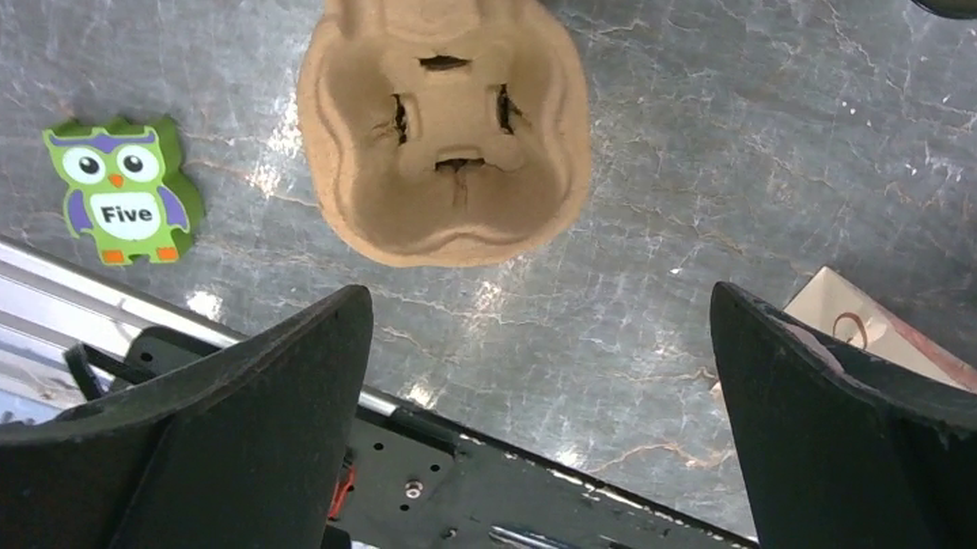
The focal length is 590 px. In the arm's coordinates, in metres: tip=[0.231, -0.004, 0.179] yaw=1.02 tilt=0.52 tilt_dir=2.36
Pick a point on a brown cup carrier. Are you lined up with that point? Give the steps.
Brown cup carrier: at (443, 142)
Going straight down, the gripper lands at: (504, 162)
Gap right in the image ~ -0.026 m
Gap up in the image ~ 0.010 m
Image right, in the arm's axes = (cos(yaw), sin(yaw)) = (cos(1.02), sin(1.02)) = (0.523, 0.852)
Image up, in the arm's axes = (-sin(yaw), cos(yaw)) = (-0.852, 0.523)
Move = gap right * image right + gap up * image up = -0.026 * (0.523, 0.852) + 0.010 * (-0.852, 0.523) = (-0.022, -0.017) m
Target = tip + move = (0.231, -0.004) + (-0.022, -0.017) = (0.209, -0.021) m
Distance to move = sqrt((-0.022)**2 + (-0.017)**2) = 0.028 m
Lined up (within 0.02 m)? 0.028 >= 0.02, so no
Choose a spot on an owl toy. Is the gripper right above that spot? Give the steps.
Owl toy: at (121, 189)
Going straight down, the gripper lands at: (504, 162)
Gap right in the image ~ -0.178 m
Gap up in the image ~ -0.012 m
Image right, in the arm's axes = (cos(yaw), sin(yaw)) = (cos(1.02), sin(1.02)) = (0.523, 0.852)
Image up, in the arm's axes = (-sin(yaw), cos(yaw)) = (-0.852, 0.523)
Move = gap right * image right + gap up * image up = -0.178 * (0.523, 0.852) + (-0.012) * (-0.852, 0.523) = (-0.083, -0.158) m
Target = tip + move = (0.231, -0.004) + (-0.083, -0.158) = (0.148, -0.162) m
Distance to move = sqrt((-0.083)**2 + (-0.158)**2) = 0.178 m
Lined up (within 0.02 m)? 0.178 >= 0.02, so no
